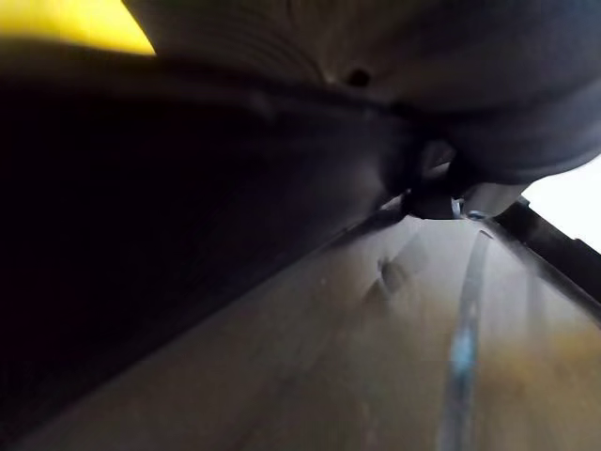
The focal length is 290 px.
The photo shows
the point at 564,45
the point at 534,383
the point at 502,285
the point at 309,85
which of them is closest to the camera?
the point at 564,45

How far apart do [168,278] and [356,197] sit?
60mm

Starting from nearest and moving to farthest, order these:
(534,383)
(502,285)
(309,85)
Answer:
(309,85)
(534,383)
(502,285)

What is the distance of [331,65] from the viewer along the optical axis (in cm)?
6.6

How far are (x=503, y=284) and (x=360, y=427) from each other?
0.349ft

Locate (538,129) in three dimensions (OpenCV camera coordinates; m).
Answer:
(0.051, -0.025, 0.065)

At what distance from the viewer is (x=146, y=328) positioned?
6.0cm

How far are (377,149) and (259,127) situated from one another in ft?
0.120

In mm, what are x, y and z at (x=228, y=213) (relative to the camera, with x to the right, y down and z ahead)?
(-19, -7, 70)

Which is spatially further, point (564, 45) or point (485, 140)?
point (485, 140)

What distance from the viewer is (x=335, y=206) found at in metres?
0.092

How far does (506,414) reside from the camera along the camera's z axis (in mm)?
90

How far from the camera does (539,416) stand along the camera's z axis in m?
0.095

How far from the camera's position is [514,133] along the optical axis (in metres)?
0.068

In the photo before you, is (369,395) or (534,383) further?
(534,383)

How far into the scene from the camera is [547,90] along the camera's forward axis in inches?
2.20

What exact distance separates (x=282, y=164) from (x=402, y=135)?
3.8 cm

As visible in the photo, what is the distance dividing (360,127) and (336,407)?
0.230 feet

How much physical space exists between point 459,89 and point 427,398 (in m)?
0.077

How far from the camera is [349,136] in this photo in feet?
0.263

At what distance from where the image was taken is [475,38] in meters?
0.052

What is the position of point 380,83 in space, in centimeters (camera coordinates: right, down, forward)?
(1.6, -3.5, 6.6)

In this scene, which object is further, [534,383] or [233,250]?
[534,383]
